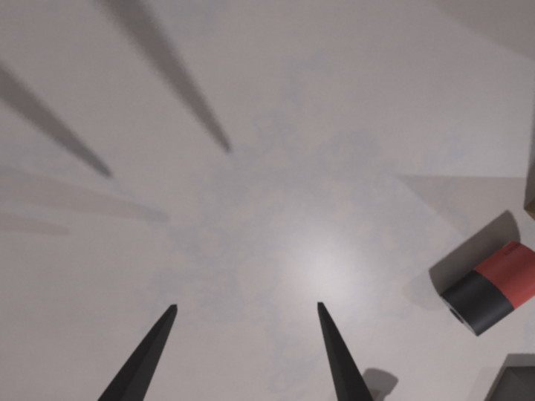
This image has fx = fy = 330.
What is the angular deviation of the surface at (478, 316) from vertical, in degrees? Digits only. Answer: 62
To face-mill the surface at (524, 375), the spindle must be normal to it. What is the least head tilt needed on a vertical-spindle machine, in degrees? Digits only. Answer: 90
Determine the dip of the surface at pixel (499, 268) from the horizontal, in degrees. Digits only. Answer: 80
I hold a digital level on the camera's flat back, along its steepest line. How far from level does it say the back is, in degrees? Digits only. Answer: 23
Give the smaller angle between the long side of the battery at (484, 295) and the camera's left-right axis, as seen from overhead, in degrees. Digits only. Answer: 40
